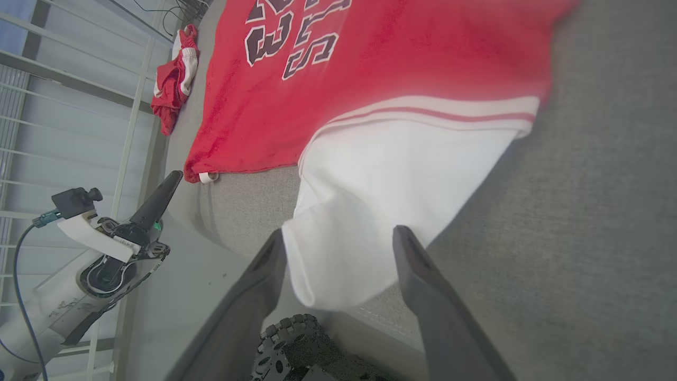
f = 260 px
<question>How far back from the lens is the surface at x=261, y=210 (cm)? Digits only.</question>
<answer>25.5</answer>
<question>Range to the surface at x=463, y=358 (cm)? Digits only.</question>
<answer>5.8</answer>
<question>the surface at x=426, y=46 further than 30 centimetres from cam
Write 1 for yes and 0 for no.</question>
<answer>0</answer>
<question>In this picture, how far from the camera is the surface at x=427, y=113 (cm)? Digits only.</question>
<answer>12.9</answer>
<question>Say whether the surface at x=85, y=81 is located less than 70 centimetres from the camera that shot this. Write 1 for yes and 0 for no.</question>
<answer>0</answer>
